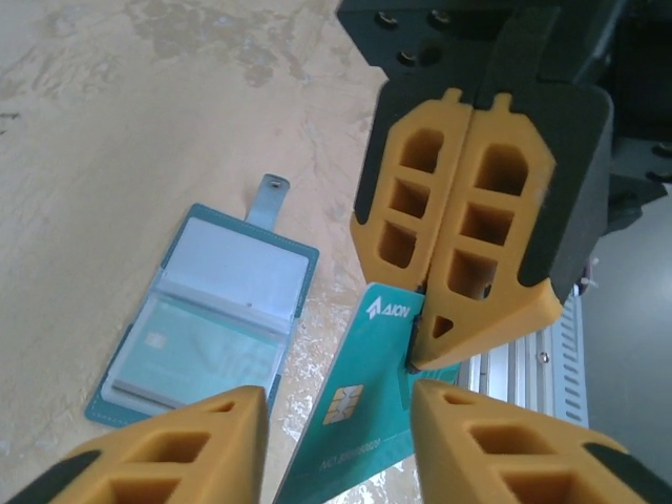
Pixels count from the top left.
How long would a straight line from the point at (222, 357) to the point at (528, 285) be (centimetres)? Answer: about 22.3 cm
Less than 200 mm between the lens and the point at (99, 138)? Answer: no
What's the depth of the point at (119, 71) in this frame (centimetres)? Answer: about 34.4 cm
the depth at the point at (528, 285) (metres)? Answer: about 0.084 m
